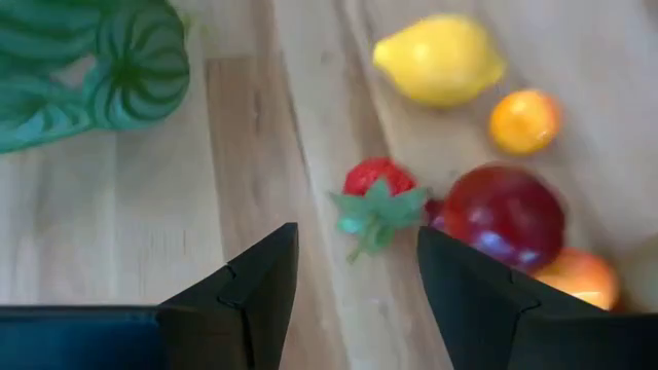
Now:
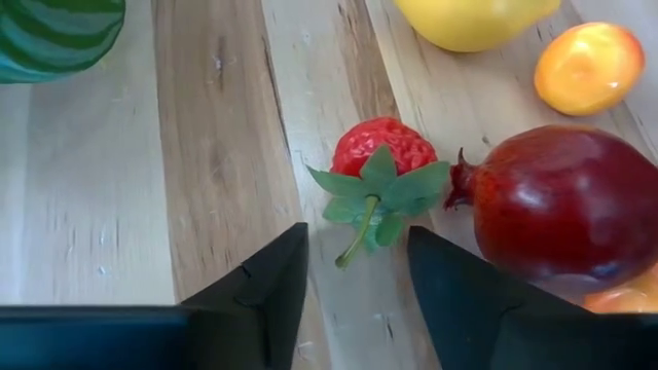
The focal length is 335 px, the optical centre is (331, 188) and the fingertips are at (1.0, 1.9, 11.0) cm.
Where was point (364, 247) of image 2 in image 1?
[366, 249]
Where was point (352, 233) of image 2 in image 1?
[358, 238]
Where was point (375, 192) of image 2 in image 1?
[375, 209]
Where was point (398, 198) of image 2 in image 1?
[391, 213]
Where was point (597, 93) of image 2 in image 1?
[531, 140]
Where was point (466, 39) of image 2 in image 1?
[438, 101]
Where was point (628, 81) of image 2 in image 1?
[551, 133]
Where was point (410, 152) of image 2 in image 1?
[400, 182]
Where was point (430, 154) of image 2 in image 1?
[413, 182]
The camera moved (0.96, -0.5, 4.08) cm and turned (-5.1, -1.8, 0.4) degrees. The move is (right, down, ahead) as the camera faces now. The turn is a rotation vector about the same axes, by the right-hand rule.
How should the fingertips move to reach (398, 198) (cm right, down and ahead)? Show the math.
Match in image 1: (391, 213)
Lens distortion: small, but the parallax is too slight for a reliable depth
Depth by eye ≈ 9.1 cm
Right of the camera = (x − centre x) × depth / focal length = (398 − 331) × 9.1 / 335 = 1.8 cm
Down from the camera = (y − centre y) × depth / focal length = (198 − 188) × 9.1 / 335 = 0.3 cm
Offset = (right, down, depth) − fingertips = (1.8, 0.3, 9.1) − (1.0, 1.9, 11.0) = (0.8, -1.6, -1.9) cm
Would the fingertips close on that exact spot? no
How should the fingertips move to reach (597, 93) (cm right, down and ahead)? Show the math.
Match in image 1: (531, 140)
Lens distortion: small
Without the rotation = (531, 140) rotated by (5.1, 1.8, -0.4) degrees = (549, 106)
Shift in x = 549 − 597 = -48 px
Pixels from centre = 549 − 331 = 218 px
Depth = (focal length × move right − pixels from centre × move ahead) / shift = (335 × 0.96 − 218 × 4.08) / (-48) = (321.6 − 889.44) / (-48) = -567.84 / (-48) = 11.8 cm
Right of the camera ≈ 9.6 cm
Down from the camera ≈ -3.4 cm
Offset = (right, down, depth) − fingertips = (9.6, -3.4, 11.8) − (1.0, 1.9, 11.0) = (8.6, -5.3, 0.8) cm
Would the fingertips close on that exact spot? no
